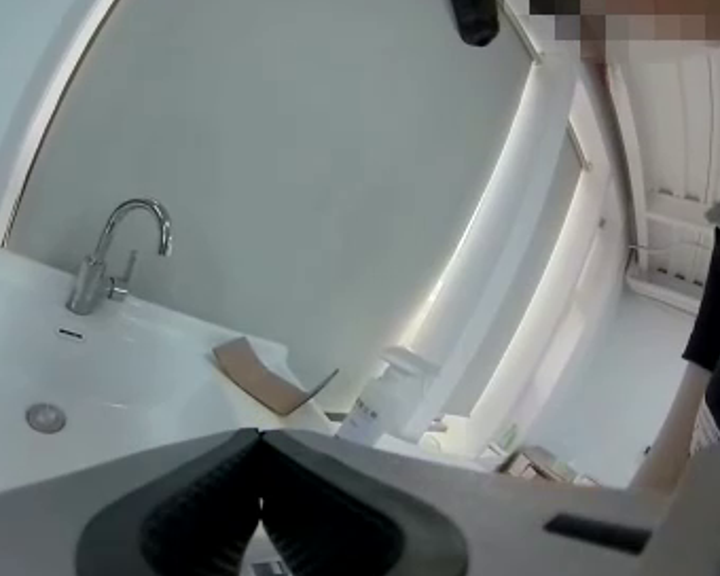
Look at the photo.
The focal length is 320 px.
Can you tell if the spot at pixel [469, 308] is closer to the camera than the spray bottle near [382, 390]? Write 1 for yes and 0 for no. 0
